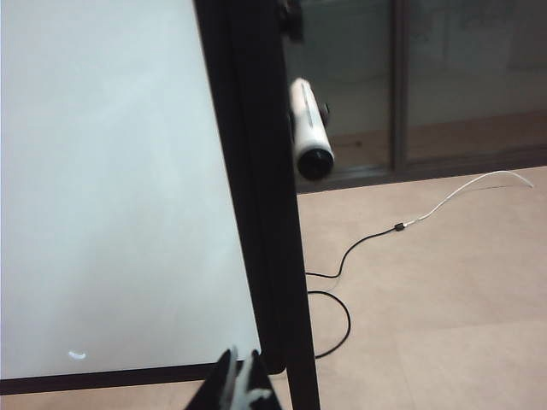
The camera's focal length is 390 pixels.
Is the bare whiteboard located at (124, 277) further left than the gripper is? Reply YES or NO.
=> YES
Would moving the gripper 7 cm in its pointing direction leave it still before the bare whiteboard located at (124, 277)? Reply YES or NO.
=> YES
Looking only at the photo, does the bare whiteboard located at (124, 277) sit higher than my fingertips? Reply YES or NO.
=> YES
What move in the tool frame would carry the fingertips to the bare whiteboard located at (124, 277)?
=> 9.0 cm to the left, 8.4 cm down, 11.9 cm forward
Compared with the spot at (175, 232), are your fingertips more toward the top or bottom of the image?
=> bottom
